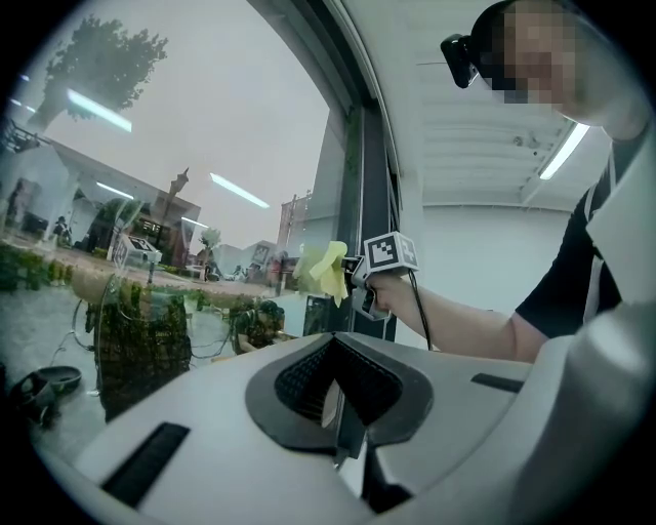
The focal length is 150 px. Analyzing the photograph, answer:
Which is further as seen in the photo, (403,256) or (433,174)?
(433,174)

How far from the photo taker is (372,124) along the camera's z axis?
0.788m

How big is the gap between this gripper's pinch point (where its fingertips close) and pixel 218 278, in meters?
0.370

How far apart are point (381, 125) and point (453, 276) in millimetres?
2222

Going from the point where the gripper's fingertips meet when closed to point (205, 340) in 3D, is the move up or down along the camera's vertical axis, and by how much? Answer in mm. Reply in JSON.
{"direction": "down", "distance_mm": 151}

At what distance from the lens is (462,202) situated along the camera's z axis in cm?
194.5

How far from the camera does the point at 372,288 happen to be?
28.7 cm

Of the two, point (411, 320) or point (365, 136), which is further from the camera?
point (365, 136)

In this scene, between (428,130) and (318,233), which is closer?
(318,233)

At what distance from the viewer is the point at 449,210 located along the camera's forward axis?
2.110 meters

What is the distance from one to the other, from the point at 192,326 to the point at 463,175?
2903 millimetres

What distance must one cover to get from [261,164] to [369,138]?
69.6cm

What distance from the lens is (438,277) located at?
204.1 centimetres

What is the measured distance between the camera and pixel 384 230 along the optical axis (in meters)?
0.615

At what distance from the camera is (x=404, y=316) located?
0.252 metres

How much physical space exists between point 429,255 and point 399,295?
7.803 ft

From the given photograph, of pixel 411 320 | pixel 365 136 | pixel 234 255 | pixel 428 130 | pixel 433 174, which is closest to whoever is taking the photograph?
pixel 411 320

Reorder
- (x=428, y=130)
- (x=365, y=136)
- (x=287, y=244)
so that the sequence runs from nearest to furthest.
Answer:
(x=287, y=244), (x=365, y=136), (x=428, y=130)

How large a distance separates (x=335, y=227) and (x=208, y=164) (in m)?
0.537

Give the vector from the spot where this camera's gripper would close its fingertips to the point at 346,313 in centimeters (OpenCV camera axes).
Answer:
(6.2, 16.3, 48.0)

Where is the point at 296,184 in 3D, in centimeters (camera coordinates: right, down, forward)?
(-12.5, -28.7, 55.3)

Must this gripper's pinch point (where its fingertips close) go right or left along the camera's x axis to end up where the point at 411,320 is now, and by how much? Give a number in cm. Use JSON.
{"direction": "right", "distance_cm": 13.7}

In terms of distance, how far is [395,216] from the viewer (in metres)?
1.176

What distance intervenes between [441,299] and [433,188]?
2.581 m

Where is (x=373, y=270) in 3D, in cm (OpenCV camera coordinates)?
(7.6, 2.0, 26.0)

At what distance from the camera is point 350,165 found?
0.758m

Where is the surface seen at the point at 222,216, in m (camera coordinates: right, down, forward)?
(-0.279, -0.110, 0.352)
